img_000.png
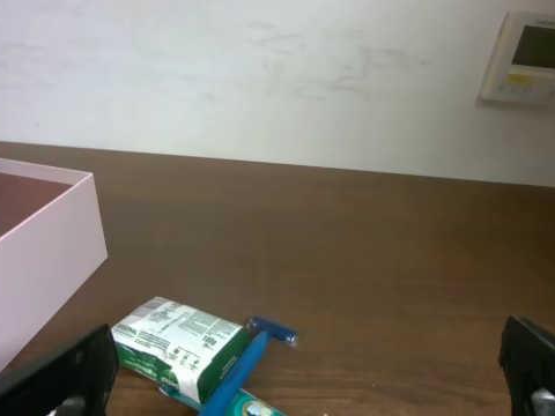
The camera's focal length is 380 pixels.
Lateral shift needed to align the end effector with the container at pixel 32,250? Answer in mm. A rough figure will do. Left: 186 mm.
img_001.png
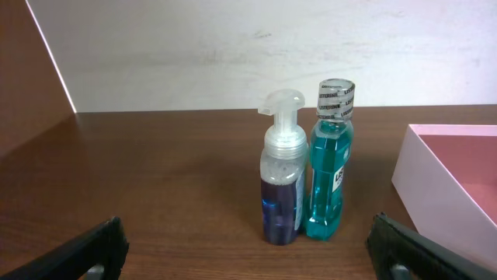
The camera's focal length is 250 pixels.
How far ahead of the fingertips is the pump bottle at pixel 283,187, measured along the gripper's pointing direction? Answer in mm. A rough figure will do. 127 mm.
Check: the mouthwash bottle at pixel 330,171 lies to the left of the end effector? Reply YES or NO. NO.
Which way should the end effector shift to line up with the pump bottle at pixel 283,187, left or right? Right.
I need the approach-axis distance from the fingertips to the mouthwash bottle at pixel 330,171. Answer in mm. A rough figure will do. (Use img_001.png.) 133 mm.
